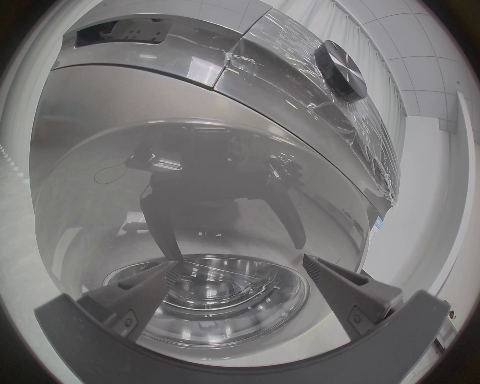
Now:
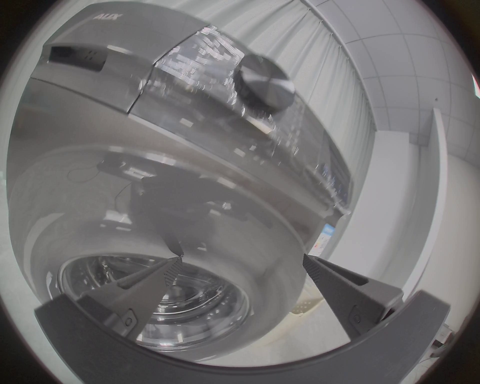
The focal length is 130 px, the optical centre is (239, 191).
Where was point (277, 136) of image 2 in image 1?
[356, 125]
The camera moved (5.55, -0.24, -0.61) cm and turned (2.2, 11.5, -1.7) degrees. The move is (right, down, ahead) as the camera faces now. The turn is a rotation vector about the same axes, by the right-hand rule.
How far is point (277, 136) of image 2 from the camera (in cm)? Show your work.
Same point in image 1: (356, 125)
Lens distortion: too large to triangulate
Depth ≈ 11.6 cm
